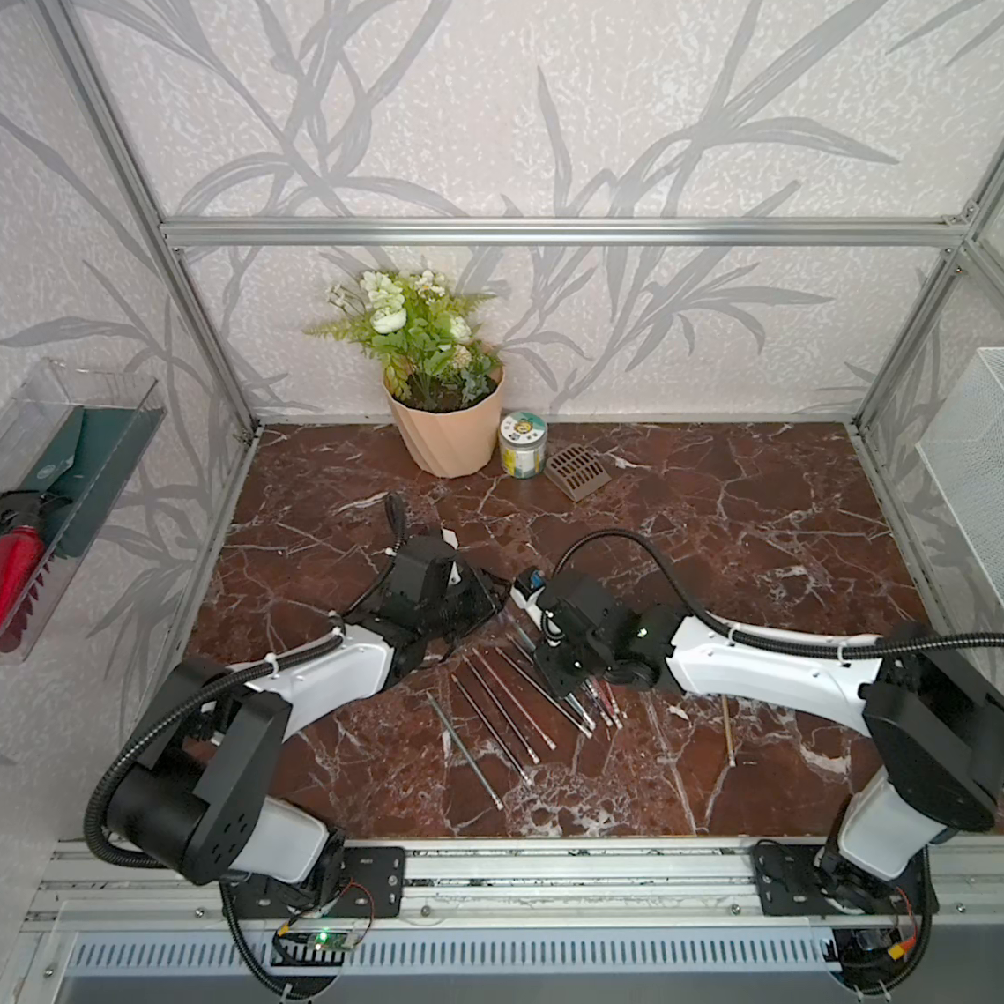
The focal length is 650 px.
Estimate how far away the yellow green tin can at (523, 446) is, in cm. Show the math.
Actual size ~ 11.5 cm
Edges: (523, 412), (523, 479)
Size in the image = 479 - 412 = 67 px
Depth = focal length * actual size / size in the image = 650 * 11.5 / 67 = 111.6 cm
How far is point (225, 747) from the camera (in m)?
0.45
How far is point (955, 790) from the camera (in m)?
0.44
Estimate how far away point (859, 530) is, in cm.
107.3
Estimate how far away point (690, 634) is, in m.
0.60
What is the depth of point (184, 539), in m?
1.07
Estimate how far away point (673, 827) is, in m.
0.79
